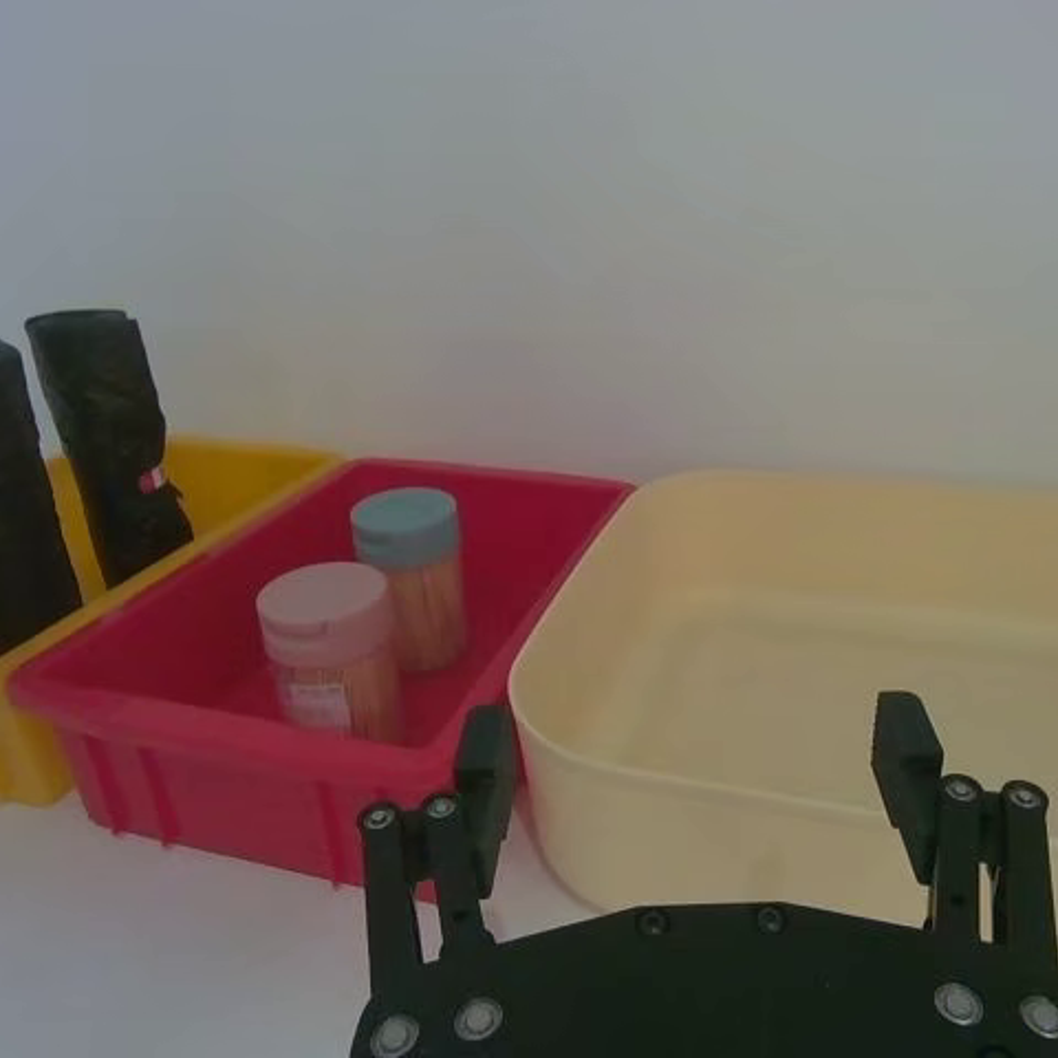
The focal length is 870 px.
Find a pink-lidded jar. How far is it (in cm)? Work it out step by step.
Location: (327, 616)
Edge pixels: (271, 659), (390, 650)
Span in pixels = sqrt((390 - 271)^2 + (659 - 650)^2) = 119 px
True span: about 4.4 cm
Depth = focal length * true span / span in pixels = 870 * 4.4 / 119 = 32.2 cm
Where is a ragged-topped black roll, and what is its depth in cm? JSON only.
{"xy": [91, 362], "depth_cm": 41.7}
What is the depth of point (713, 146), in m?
0.45
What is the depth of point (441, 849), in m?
0.14
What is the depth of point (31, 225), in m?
0.58
